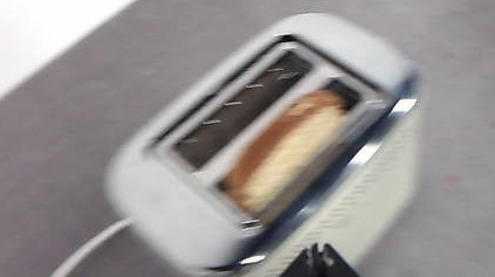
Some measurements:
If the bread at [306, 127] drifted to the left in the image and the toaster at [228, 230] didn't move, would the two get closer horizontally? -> yes
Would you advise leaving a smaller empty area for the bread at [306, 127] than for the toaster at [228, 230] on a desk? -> yes
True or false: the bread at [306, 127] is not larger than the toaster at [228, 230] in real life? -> true
